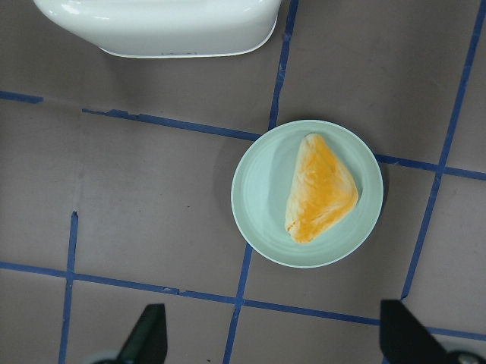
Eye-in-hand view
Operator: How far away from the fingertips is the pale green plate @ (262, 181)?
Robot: Approximately 322 mm
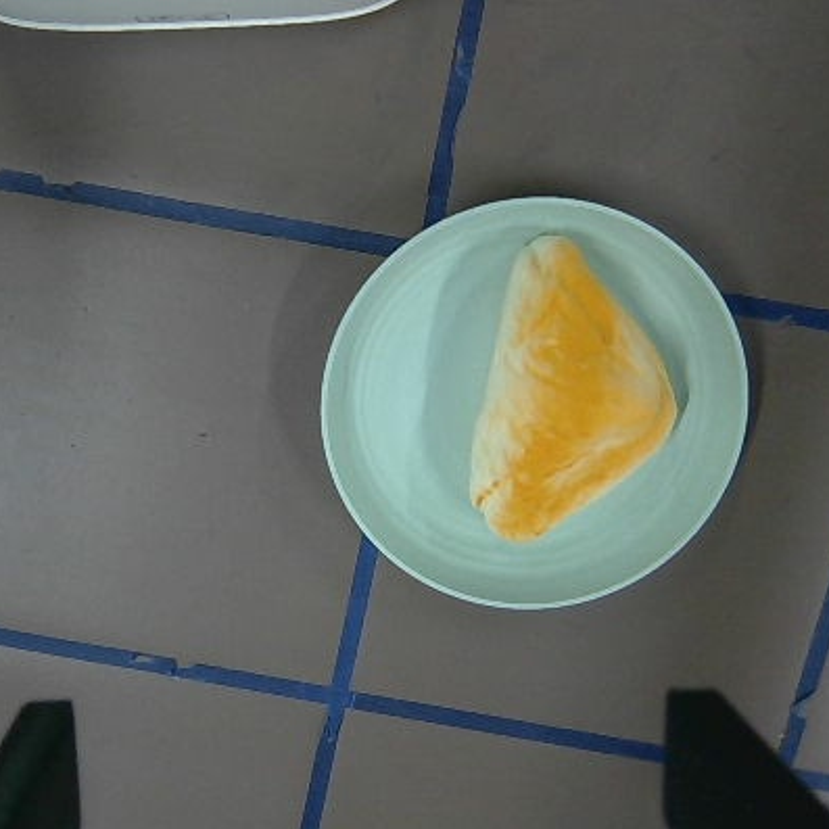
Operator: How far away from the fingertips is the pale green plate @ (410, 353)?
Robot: Approximately 321 mm
